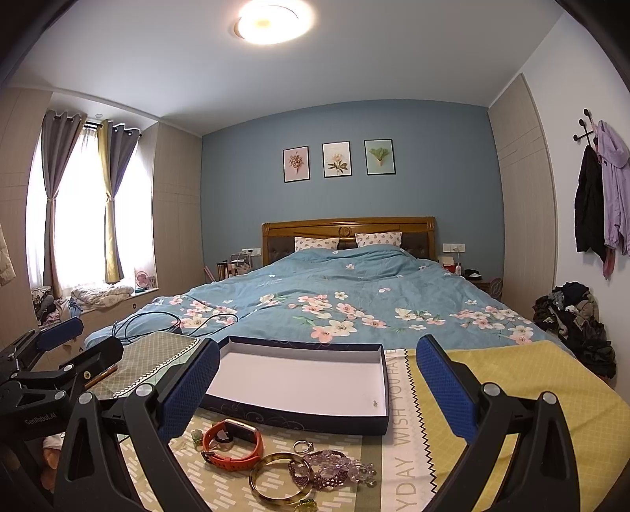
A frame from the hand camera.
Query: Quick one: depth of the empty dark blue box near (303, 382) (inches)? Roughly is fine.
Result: 14 inches.
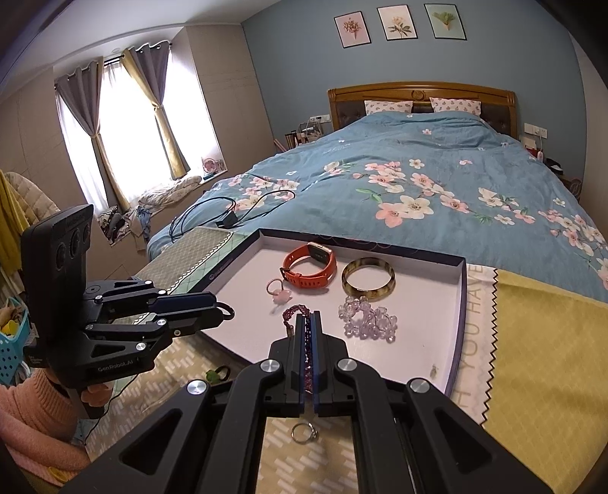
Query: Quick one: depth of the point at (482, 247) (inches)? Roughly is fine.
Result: 14 inches.
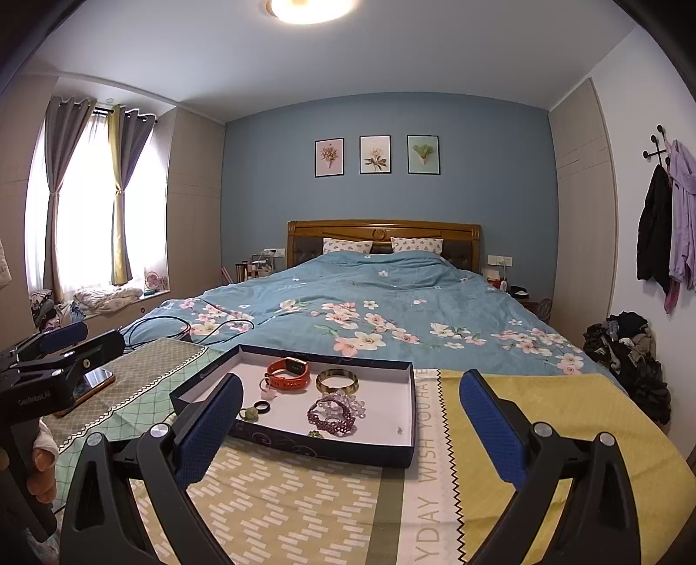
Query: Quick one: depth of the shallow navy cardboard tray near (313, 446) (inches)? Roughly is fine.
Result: 9 inches.
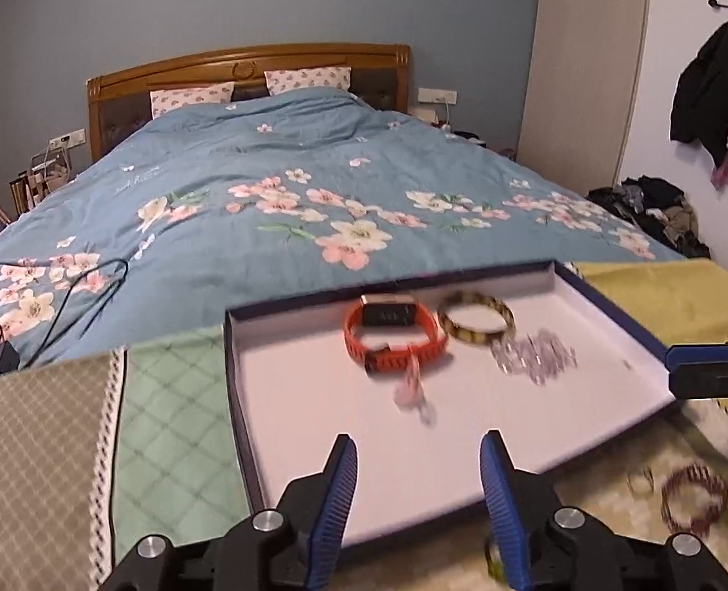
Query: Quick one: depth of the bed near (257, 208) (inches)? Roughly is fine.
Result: 25 inches.
